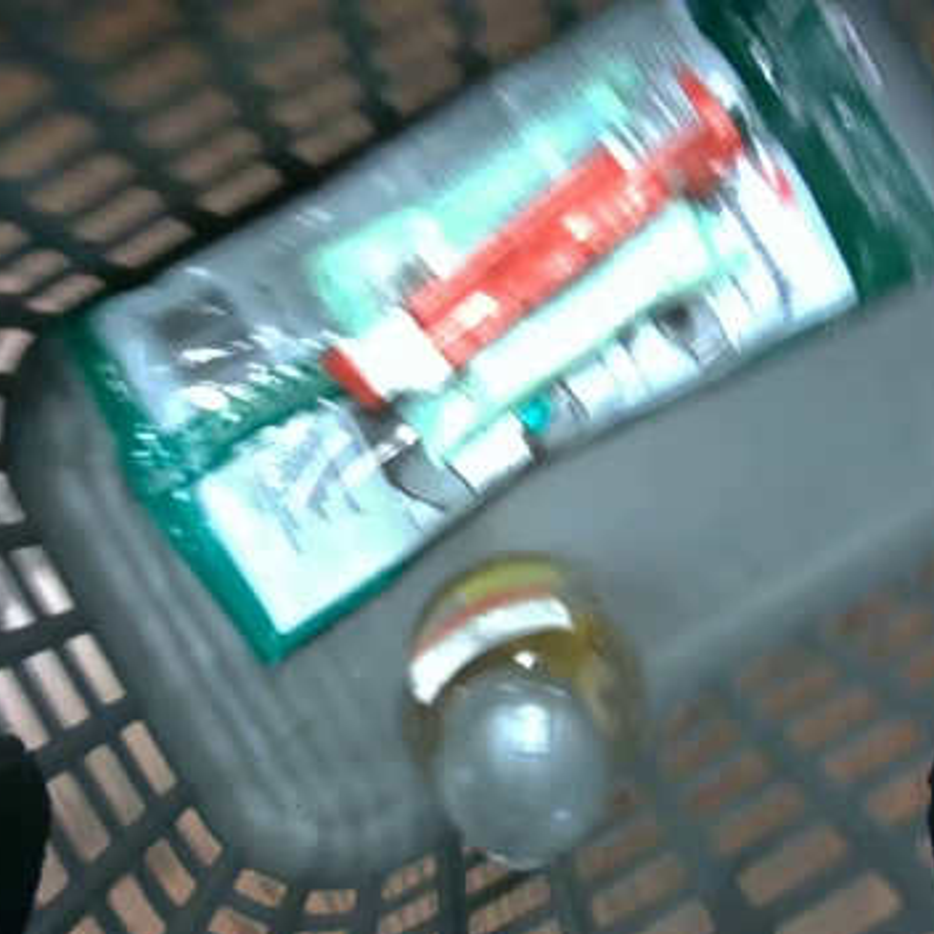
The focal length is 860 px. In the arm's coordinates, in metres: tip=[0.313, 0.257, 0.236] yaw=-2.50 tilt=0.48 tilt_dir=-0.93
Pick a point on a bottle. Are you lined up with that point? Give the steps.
Bottle: at (525, 691)
Spot straight below the gripper: (482, 653)
Gap right in the image ≈ 0.007 m
Gap up in the image ≈ -0.004 m
Image right, in the arm's axes = (cos(yaw), sin(yaw)) = (cos(-2.50), sin(-2.50)) = (-0.801, -0.598)
Image up, in the arm's axes = (-sin(yaw), cos(yaw)) = (0.598, -0.801)
Move = gap right × image right + gap up × image up = 0.007 × (-0.801, -0.598) + (-0.004) × (0.598, -0.801) = (-0.008, -0.001) m
Target = tip + move = (0.313, 0.257) + (-0.008, -0.001) = (0.305, 0.256) m
Distance to move = √((-0.008)² + (-0.001)²) = 0.008 m
Lined up (within 0.02 m)? 0.008 < 0.02, so yes
